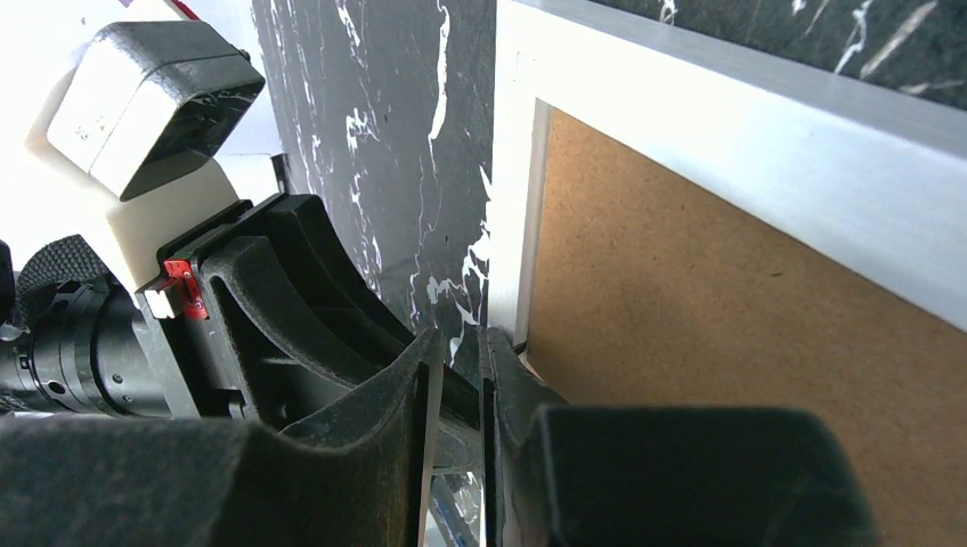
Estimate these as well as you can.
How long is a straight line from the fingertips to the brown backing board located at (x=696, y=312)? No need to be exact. 0.08 metres.
